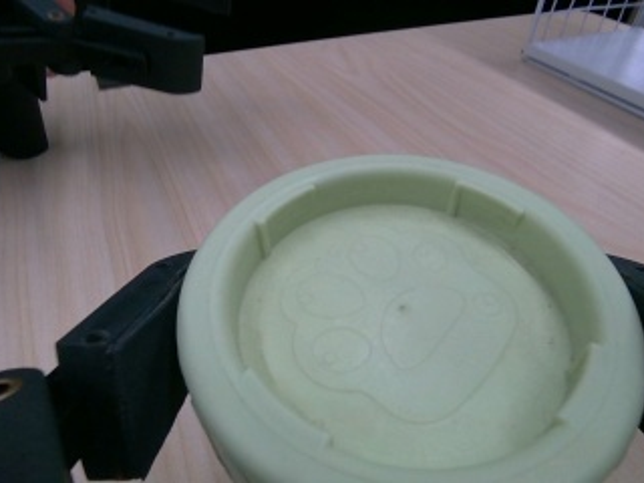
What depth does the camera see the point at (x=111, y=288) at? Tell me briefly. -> Maybe 7.2 in.
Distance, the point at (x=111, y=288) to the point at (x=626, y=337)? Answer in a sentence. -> It's about 7.0 in.
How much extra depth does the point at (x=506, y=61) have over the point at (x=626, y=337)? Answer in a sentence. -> That's about 12.3 in.
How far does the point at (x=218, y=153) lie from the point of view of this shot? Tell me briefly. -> About 10.2 in.
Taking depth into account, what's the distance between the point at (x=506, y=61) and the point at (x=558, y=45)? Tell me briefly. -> Roughly 2.0 in.
